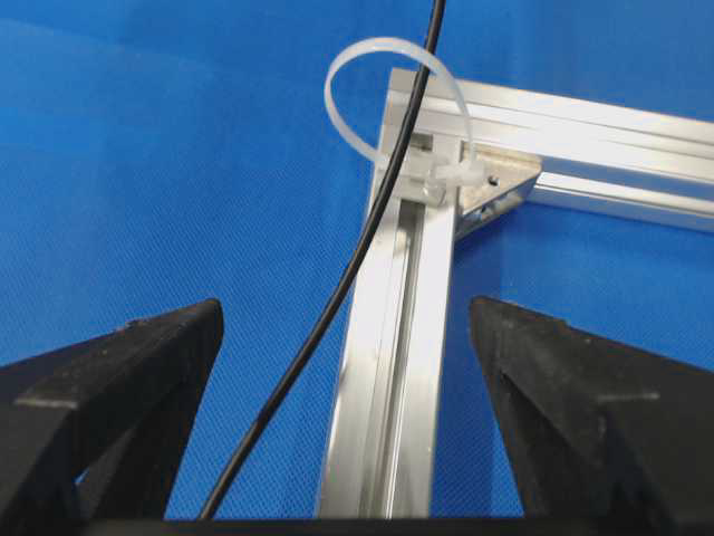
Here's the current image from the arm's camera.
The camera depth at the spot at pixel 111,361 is 109 mm.
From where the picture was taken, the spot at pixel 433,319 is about 211 mm away.
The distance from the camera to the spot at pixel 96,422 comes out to 94 mm.
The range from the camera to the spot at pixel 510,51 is 313 mm.
